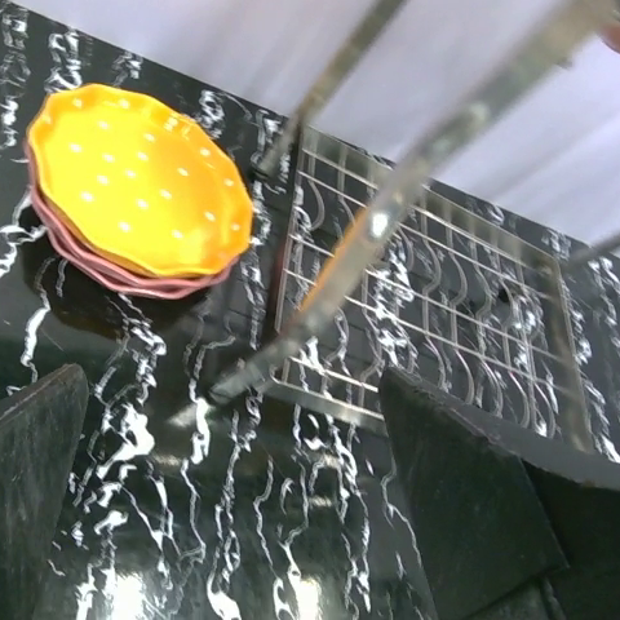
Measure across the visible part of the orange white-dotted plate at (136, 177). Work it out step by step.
Real size ≈ 19.6 cm
Edges: (55, 94), (223, 269)
Size in the image = √((223 - 55)² + (269 - 94)²) = 243 px
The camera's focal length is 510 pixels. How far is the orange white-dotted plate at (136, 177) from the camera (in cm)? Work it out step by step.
Depth = focal length × real size / size in the image = 510 × 19.6 / 243 = 41.1 cm
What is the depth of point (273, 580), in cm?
38.8
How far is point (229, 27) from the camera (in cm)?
52.2
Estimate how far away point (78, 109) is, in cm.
42.0
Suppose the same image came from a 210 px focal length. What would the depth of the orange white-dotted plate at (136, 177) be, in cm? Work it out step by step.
Depth = focal length × real size / size in the image = 210 × 19.6 / 243 = 16.9 cm
